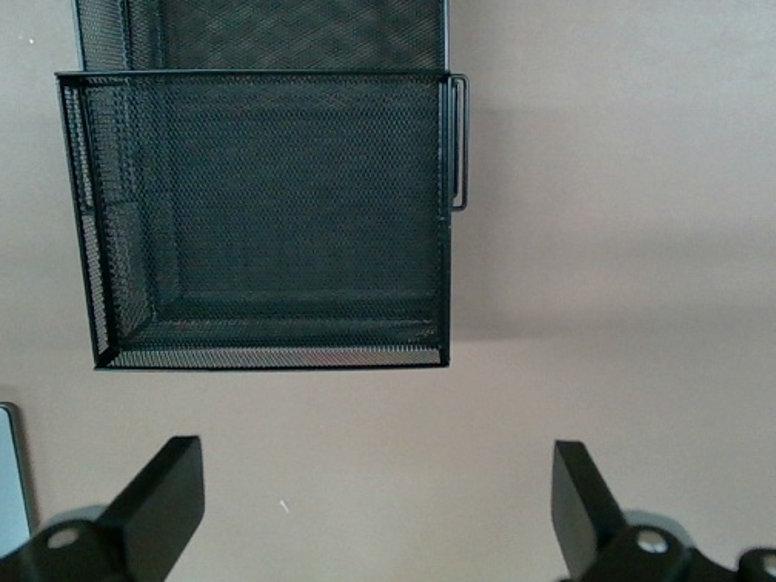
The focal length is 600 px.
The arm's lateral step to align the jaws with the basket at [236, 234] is 15.3 centimeters left.
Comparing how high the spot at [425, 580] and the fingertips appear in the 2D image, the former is lower.
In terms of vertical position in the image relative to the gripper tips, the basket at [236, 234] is further up.
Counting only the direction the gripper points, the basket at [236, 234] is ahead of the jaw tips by 37.7 centimeters.
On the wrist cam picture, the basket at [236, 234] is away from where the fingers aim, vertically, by 1.9 centimeters up.
